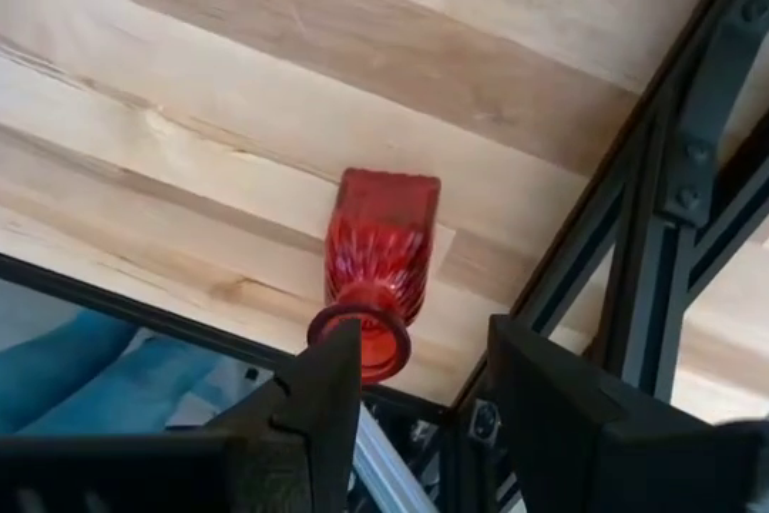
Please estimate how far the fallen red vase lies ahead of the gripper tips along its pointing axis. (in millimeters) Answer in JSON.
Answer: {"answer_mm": 79}
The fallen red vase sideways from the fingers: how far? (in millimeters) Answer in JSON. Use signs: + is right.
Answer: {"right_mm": -12}
